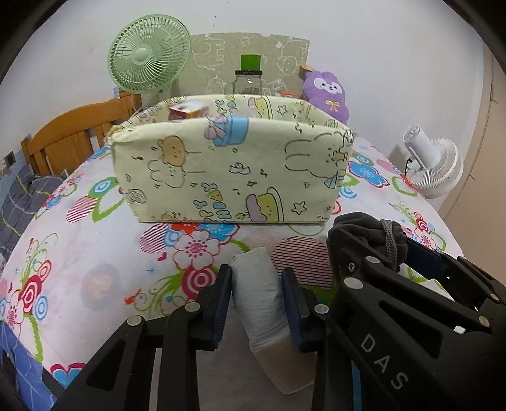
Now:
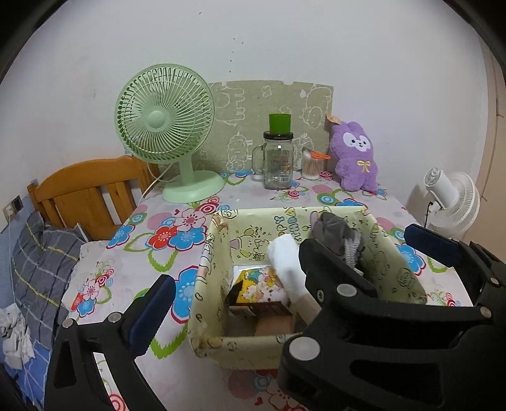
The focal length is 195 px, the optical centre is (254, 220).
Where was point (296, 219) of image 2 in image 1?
[235, 104]
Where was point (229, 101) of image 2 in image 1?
[210, 49]
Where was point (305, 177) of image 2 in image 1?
hidden
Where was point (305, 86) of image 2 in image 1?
[282, 38]
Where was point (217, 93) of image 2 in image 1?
[200, 42]
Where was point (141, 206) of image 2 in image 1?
hidden
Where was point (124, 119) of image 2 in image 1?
[116, 58]
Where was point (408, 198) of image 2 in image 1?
[388, 155]
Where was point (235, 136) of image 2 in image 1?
[213, 79]
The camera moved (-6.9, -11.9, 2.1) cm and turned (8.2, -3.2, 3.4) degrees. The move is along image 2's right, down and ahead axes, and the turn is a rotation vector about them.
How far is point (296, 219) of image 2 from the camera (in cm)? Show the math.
In image 1: (235, 104)
Lens distortion: too large to triangulate
Depth by eye ≈ 22.7 cm
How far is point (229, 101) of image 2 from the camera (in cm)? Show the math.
In image 1: (210, 49)
Lens distortion: too large to triangulate
Depth by eye ≈ 47.4 cm
